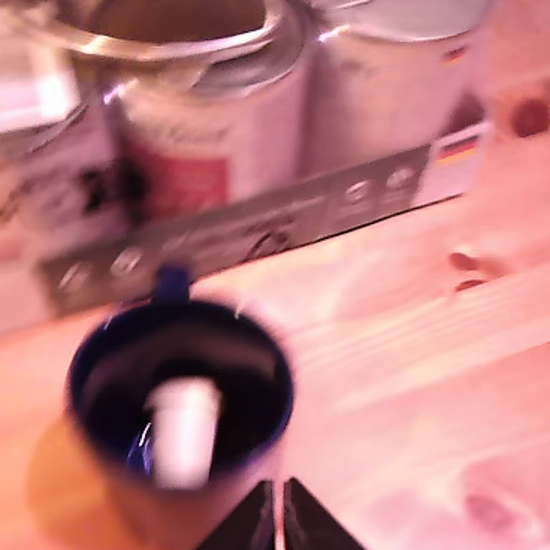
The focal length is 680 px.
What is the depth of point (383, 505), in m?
0.315
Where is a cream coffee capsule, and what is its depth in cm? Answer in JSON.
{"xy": [181, 432], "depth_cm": 29.0}
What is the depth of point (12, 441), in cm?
32.9
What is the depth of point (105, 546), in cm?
30.3
